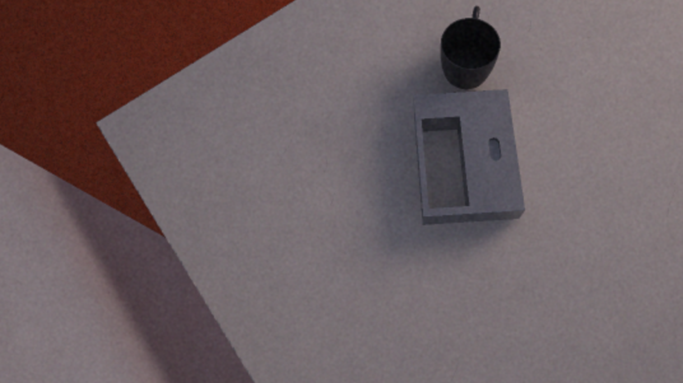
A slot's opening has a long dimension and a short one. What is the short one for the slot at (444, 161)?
about 0.05 m
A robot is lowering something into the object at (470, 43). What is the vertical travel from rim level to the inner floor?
about 0.07 m
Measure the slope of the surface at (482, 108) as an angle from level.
about 0 degrees
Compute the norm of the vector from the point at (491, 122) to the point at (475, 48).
about 0.15 m
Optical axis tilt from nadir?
about 18 degrees
